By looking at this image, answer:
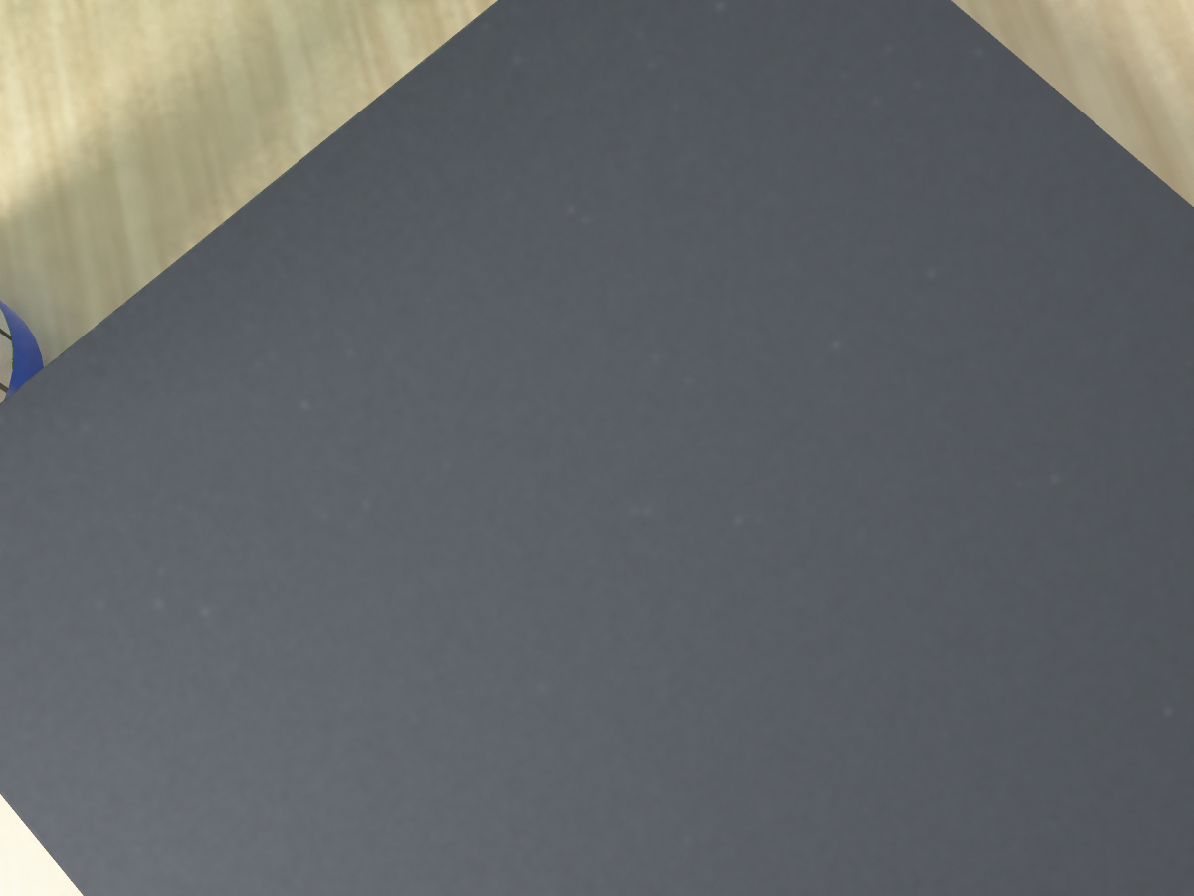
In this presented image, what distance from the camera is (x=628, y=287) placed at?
202mm

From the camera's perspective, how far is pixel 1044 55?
281 millimetres

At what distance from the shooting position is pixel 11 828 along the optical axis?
0.757ft

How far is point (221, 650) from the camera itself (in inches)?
7.27

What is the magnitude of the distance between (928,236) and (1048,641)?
72mm

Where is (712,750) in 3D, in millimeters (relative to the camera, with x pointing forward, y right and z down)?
(183, 18, 47)

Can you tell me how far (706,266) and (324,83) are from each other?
0.12m

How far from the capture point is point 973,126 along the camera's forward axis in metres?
0.21

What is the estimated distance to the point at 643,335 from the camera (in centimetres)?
20.0

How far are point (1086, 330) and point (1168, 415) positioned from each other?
20 mm

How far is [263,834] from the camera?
17.8 cm

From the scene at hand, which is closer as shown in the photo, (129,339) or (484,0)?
(129,339)

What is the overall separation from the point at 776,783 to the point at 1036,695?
4.4cm

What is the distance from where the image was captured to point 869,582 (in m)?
0.19

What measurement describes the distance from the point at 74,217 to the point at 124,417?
3.67 inches

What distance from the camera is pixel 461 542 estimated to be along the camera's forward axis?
19.0cm

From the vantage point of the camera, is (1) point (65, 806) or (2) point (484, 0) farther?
(2) point (484, 0)

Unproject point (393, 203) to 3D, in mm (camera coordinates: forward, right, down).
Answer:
(205, -36, -43)

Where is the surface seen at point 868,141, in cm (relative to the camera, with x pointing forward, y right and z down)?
(21.0, 4.9, -5.5)

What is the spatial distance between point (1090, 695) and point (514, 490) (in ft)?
0.32
